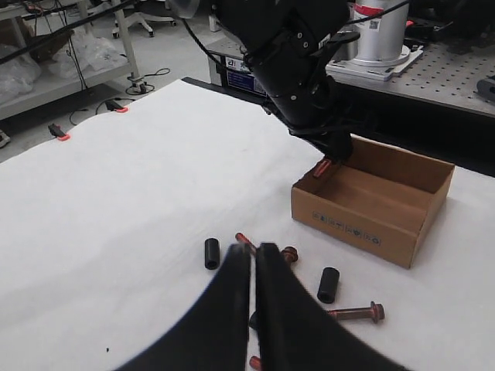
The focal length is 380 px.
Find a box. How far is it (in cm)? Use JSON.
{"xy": [356, 224], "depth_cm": 42.7}
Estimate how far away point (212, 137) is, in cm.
68.4
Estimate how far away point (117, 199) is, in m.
0.56
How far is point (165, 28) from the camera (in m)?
4.15
